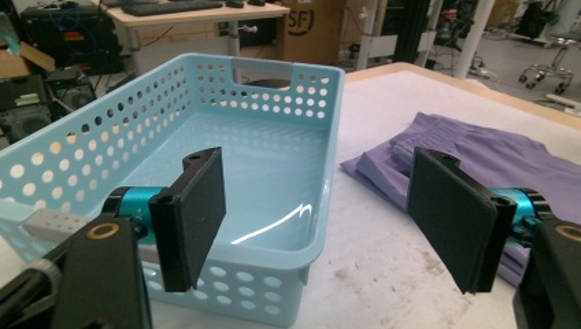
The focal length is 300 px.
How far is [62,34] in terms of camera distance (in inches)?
82.11

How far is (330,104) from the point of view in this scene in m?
0.38

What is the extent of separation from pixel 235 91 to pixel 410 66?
466mm

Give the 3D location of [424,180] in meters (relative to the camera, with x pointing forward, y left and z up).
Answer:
(0.097, -0.043, -0.005)

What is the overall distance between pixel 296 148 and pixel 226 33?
204.2 centimetres

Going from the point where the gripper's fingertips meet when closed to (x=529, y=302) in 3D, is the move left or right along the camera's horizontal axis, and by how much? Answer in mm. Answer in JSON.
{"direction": "right", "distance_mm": 44}

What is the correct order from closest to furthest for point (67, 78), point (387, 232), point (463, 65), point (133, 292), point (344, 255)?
point (133, 292)
point (344, 255)
point (387, 232)
point (67, 78)
point (463, 65)

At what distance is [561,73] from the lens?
9.267 feet

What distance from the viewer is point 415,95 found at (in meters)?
0.53

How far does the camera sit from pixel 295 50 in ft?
8.43

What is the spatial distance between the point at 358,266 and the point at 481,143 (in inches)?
8.96

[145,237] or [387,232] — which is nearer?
[145,237]

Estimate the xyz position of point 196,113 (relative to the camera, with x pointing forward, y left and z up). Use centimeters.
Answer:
(42.6, 13.5, 7.4)

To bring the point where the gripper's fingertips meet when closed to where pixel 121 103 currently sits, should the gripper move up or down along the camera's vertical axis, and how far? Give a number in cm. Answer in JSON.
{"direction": "up", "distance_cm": 6.1}

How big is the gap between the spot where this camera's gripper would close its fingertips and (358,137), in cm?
29.7

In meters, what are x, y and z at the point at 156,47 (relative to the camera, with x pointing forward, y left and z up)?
(1.612, 0.730, 0.640)

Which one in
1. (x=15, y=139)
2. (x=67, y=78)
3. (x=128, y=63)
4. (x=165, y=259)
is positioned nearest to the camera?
(x=165, y=259)

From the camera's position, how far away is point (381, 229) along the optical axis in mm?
264

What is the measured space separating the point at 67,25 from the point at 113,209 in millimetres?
2698

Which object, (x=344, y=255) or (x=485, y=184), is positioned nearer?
(x=344, y=255)

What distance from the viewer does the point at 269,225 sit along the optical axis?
262 millimetres

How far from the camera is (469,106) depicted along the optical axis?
50.4 cm

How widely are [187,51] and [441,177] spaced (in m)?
1.89

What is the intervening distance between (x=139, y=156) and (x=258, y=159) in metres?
0.13

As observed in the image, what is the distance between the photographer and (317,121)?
1.316 feet

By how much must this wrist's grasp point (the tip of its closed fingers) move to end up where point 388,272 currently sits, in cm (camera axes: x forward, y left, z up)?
(11.7, -6.6, -8.1)

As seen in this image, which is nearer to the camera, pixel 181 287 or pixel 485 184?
pixel 181 287
